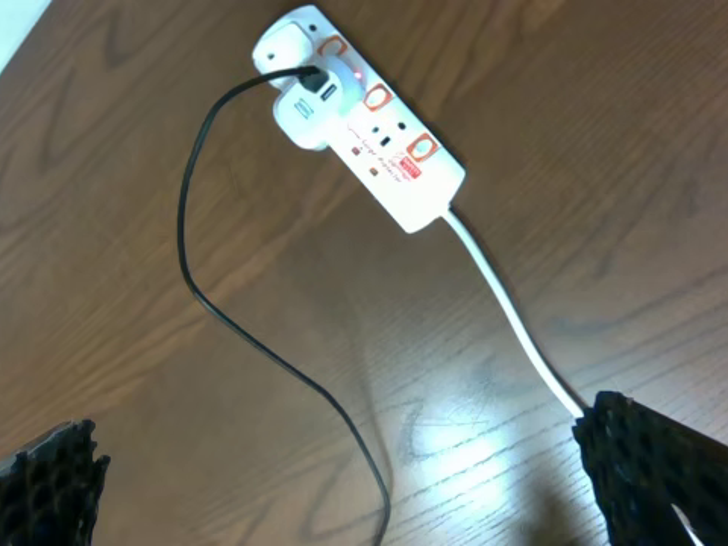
Q1. Figure out the distance from the fingertips to the white adapter at <342, 111>. Write numbers in words.
A1. thirty-two centimetres

